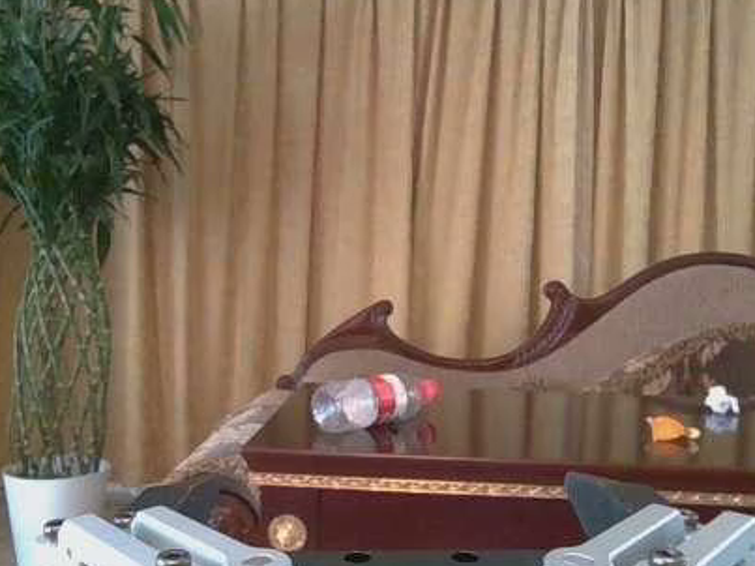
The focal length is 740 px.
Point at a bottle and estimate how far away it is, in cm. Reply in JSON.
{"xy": [360, 402], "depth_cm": 90.7}
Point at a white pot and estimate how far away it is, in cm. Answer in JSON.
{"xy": [36, 503], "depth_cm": 223.8}
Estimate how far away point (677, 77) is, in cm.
285.4
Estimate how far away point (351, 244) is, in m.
2.95
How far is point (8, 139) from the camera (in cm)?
216.6
